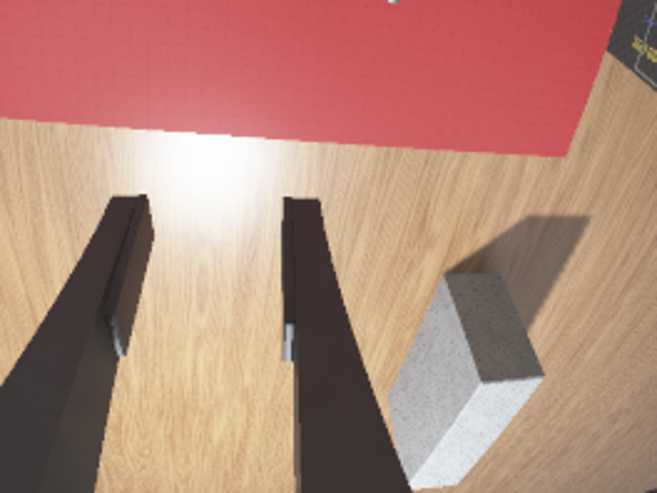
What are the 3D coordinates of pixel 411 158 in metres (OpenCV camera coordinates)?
(0.182, -0.187, 1.200)

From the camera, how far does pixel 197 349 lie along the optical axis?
5.183ft

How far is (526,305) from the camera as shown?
1629 millimetres

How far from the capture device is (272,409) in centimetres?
184.7

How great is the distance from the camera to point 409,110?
412mm

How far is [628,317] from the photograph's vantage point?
180.2 cm

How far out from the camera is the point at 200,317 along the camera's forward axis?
148.1 centimetres

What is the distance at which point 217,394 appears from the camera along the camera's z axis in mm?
1755

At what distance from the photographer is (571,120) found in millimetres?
439

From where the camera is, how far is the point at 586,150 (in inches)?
49.53
